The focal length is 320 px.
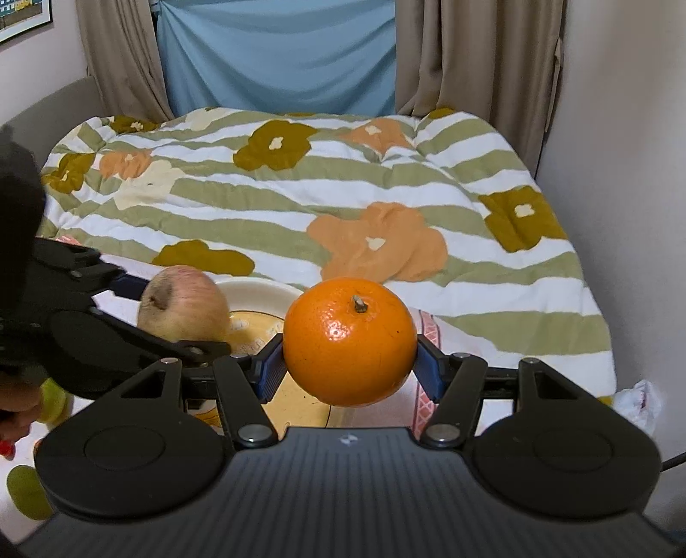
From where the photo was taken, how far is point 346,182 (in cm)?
72.6

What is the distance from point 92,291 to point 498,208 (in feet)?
2.556

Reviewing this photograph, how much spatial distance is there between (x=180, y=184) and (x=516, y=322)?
848 millimetres

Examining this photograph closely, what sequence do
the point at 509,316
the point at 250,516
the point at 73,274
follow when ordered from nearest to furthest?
the point at 250,516 < the point at 73,274 < the point at 509,316

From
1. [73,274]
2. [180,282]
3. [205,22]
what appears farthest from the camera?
[205,22]

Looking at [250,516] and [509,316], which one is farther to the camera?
[509,316]

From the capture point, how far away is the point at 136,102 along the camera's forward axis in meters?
1.193

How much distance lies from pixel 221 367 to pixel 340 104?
4.654 ft

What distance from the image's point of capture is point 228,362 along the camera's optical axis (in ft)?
0.301

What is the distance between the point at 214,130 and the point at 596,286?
1348 millimetres

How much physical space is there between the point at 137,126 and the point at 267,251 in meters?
1.196

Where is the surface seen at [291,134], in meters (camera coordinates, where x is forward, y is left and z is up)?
(0.866, 0.163, 0.382)

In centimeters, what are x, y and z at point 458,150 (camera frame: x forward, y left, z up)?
(86.0, -32.5, 34.1)

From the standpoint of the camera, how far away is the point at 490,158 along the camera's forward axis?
80.5 cm

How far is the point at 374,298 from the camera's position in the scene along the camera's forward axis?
12.2cm

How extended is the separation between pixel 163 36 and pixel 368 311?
1.753m

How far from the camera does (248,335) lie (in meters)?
0.265

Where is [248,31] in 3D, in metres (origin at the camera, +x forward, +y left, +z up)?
(1.085, 0.439, 1.036)

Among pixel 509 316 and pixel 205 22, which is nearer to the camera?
pixel 509 316

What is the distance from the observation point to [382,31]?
1044 mm

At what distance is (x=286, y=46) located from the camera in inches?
44.56

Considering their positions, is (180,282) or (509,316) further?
(509,316)

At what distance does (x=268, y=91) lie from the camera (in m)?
1.281
